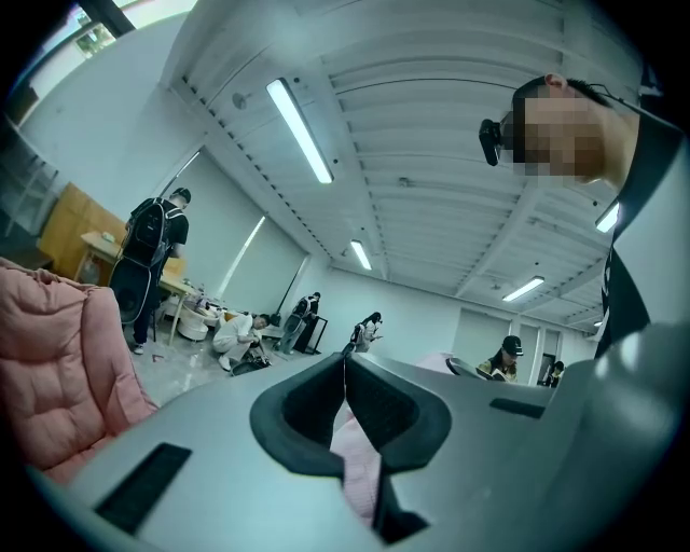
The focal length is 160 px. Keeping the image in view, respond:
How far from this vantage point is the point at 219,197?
244.6 centimetres

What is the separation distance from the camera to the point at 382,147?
157.9 cm

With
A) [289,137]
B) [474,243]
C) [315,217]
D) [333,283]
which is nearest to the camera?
[289,137]

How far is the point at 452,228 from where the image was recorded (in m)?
2.301

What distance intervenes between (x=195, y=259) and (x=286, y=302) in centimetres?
274.3

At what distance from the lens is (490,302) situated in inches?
144.76

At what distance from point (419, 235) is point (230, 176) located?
381.3 cm

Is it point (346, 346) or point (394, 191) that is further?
point (346, 346)

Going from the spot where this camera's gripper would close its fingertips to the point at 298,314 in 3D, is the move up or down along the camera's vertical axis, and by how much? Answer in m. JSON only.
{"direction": "down", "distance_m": 0.895}

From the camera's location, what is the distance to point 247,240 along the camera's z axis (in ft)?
10.683

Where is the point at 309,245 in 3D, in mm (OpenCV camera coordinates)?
(-1043, -880, 4758)

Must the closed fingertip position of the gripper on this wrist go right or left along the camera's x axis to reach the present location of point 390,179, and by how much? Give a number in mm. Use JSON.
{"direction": "right", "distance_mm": 610}

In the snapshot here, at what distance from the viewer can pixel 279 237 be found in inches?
159.33

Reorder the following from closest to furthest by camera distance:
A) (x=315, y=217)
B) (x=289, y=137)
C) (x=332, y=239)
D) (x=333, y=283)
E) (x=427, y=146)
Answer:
(x=427, y=146) → (x=289, y=137) → (x=315, y=217) → (x=332, y=239) → (x=333, y=283)

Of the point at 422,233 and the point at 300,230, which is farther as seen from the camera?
the point at 300,230

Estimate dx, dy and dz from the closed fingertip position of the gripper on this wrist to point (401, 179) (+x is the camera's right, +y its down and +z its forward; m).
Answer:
(0.737, -1.308, 1.793)

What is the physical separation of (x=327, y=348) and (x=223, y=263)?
354.9 cm

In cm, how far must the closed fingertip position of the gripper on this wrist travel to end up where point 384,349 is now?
470.0

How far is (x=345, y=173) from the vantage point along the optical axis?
2.018 metres

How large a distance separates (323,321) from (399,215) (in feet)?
12.362

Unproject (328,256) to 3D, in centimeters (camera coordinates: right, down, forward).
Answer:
(-59.2, -66.4, 574.1)

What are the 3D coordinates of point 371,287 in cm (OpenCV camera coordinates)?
(84.3, 40.4, 513.0)

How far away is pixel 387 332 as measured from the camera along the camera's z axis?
439.2 centimetres

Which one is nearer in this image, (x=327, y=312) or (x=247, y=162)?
(x=247, y=162)

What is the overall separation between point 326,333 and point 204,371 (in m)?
3.593

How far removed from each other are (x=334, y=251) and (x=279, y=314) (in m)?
2.574

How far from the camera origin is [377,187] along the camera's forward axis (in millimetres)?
2190
